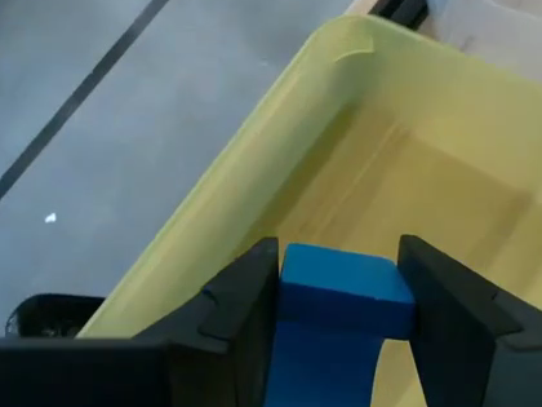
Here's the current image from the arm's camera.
Report the longest visible dimension of the blue block at pixel [343, 290]. Give it in mm.
28 millimetres
I want to know how far the blue block at pixel [343, 290] is from the camera. Give it in mm.
86 millimetres
